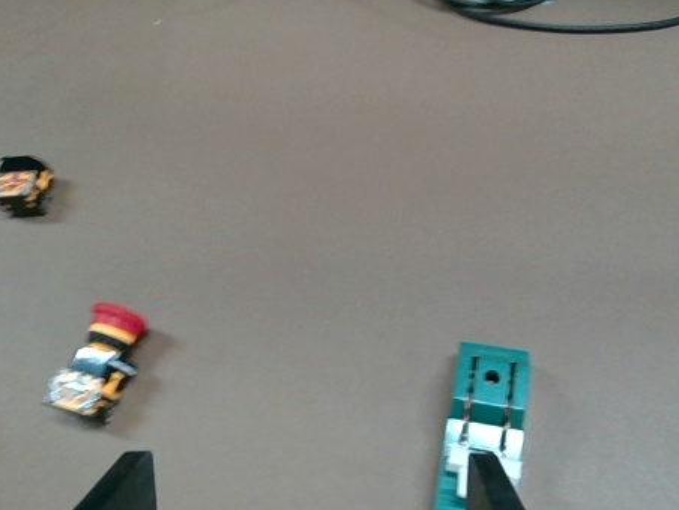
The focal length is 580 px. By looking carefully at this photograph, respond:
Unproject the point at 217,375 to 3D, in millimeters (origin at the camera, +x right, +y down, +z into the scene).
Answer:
(-83, 82, 396)

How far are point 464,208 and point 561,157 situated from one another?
0.291 ft

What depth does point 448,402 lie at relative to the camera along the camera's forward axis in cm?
36.3

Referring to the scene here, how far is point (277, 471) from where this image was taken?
0.356m

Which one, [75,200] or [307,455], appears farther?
[75,200]

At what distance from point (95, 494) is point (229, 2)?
57.5 cm

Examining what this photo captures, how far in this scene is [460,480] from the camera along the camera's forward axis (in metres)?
0.306

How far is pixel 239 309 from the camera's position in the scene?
420 millimetres

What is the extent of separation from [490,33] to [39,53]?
45.0 cm

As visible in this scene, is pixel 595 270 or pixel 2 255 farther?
pixel 2 255

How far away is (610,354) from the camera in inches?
14.29

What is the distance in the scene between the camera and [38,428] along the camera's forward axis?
395 mm

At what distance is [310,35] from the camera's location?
1.845 ft

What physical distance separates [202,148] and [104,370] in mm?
213

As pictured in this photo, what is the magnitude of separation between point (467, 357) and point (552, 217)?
5.93 inches

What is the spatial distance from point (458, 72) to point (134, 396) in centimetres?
37.0

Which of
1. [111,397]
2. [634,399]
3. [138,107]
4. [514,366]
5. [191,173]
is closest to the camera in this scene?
[514,366]

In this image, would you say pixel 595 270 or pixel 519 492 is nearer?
pixel 519 492

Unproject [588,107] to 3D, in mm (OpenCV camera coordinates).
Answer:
(202, -120, 470)

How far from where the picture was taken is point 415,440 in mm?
354

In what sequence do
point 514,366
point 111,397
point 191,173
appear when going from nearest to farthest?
point 514,366, point 111,397, point 191,173

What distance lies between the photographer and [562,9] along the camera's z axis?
0.533m

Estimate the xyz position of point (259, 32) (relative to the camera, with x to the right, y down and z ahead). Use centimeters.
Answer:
(-7.8, -21.6, 57.6)
